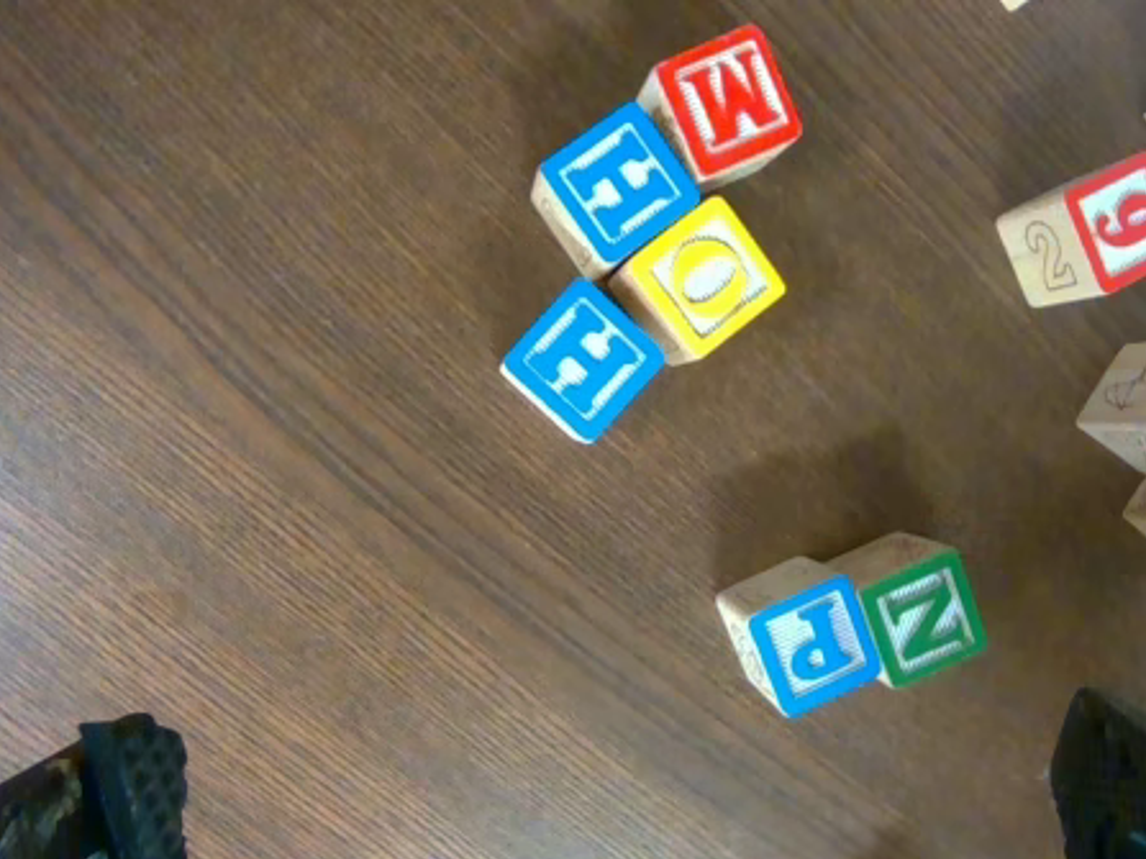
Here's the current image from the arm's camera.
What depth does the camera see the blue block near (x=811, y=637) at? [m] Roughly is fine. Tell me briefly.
Its depth is about 0.22 metres.
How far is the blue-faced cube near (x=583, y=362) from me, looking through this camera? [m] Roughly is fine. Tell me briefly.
Around 0.20 metres.
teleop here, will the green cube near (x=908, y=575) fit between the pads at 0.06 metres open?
Yep
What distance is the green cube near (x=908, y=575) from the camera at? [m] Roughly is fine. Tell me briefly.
Looks like 0.22 metres.
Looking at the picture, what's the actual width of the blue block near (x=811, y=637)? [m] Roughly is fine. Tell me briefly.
Somewhere near 0.03 metres.
